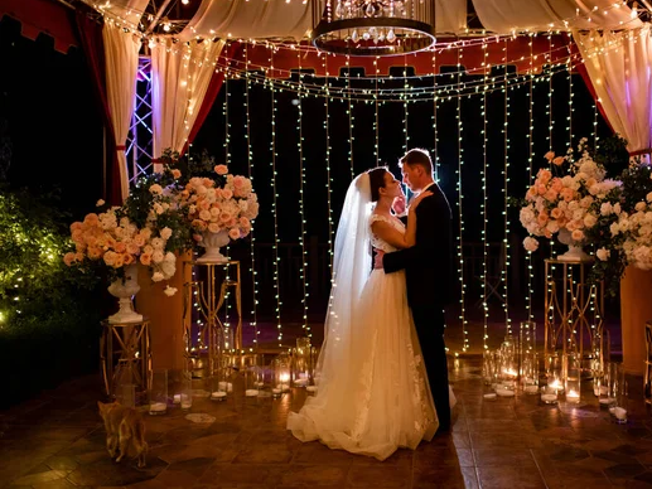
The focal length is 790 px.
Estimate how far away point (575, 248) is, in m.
6.121
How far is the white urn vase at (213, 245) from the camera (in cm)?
635.2
